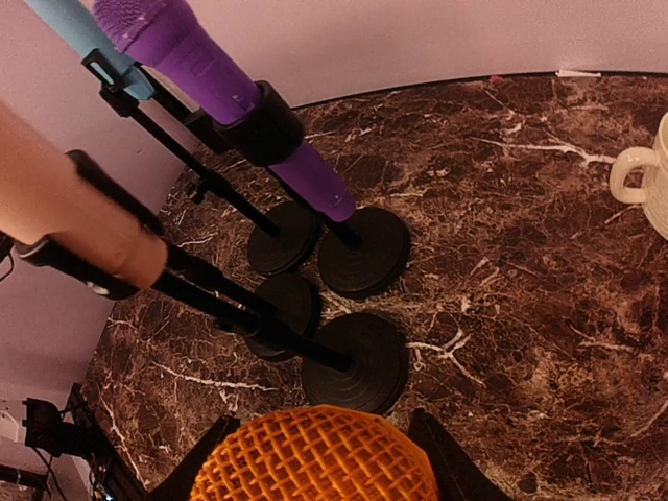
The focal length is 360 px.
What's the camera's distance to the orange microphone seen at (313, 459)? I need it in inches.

roughly 2.5in

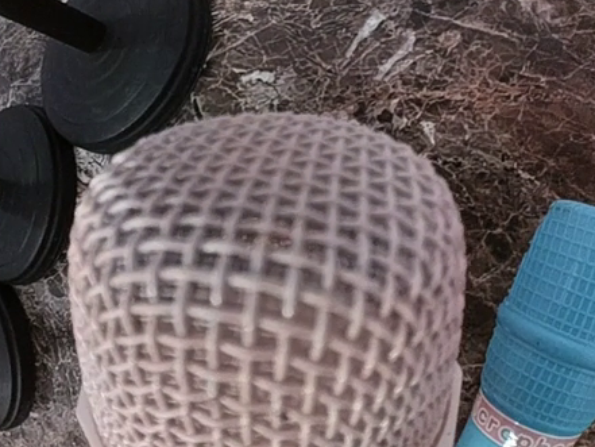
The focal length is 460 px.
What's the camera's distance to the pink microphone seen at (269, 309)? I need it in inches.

roughly 2.0in

